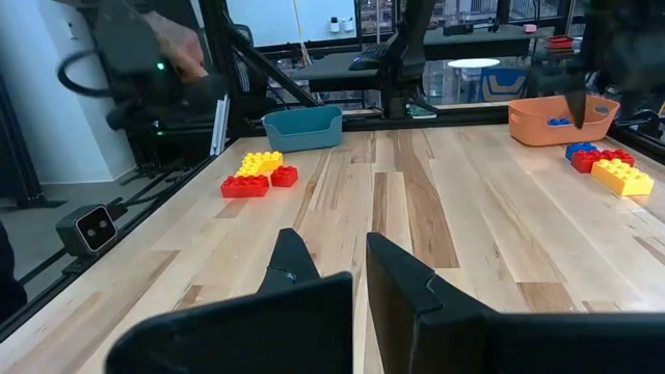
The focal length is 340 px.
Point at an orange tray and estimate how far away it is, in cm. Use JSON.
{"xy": [525, 119], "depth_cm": 56.5}
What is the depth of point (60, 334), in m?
0.294
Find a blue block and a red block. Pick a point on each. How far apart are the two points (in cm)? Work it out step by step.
Blue block: pixel (585, 145), depth: about 50.9 cm
Red block: pixel (285, 176), depth: about 51.7 cm
Offset in the image plane: about 45.9 cm
Depth offset = 51.7 - 50.9 = 0.8 cm
Straight-line distance = sqrt(offset in the image plane^2 + depth offset^2) = sqrt(45.9^2 + 0.8^2) = 45.9 cm
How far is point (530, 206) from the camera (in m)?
0.412
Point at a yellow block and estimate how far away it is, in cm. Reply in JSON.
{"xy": [627, 181], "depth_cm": 40.9}
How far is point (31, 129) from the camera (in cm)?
273.3
